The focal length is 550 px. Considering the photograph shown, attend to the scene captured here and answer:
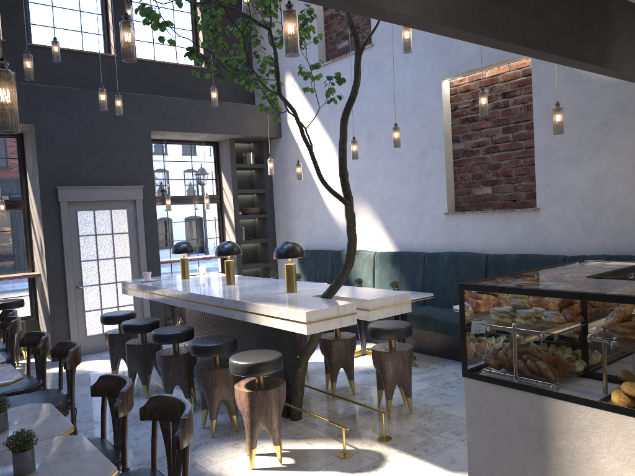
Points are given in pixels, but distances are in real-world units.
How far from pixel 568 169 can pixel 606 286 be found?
3457 millimetres

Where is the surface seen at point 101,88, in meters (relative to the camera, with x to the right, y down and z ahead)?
(-2.23, -1.59, 5.67)

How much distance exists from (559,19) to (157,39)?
7.20 metres

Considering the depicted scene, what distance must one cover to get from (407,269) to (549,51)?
4.08m

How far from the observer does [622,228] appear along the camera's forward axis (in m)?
5.05

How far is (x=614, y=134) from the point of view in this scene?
5.05 meters

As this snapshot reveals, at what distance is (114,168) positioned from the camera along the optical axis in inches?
294

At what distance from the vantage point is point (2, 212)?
23.3 feet

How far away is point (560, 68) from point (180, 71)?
5852 millimetres

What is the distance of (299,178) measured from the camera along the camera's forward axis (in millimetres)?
7265

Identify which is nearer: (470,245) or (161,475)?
(161,475)

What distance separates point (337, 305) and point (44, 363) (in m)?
2.33

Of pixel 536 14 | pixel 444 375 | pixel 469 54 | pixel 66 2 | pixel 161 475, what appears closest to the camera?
pixel 161 475

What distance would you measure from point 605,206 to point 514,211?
95 cm

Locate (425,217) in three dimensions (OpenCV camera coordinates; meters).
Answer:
(1.35, -0.32, 6.89)

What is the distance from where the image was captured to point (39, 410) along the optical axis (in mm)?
2797

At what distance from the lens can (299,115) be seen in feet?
28.7

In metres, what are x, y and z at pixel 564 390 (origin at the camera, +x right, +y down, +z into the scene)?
(1.01, 0.60, 2.24)

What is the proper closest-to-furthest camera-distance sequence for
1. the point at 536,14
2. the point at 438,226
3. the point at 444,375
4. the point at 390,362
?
the point at 536,14 → the point at 390,362 → the point at 444,375 → the point at 438,226

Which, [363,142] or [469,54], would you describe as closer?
[469,54]

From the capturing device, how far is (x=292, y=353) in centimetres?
458

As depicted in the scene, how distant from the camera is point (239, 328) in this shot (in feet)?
16.6

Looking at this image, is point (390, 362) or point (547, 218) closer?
point (390, 362)
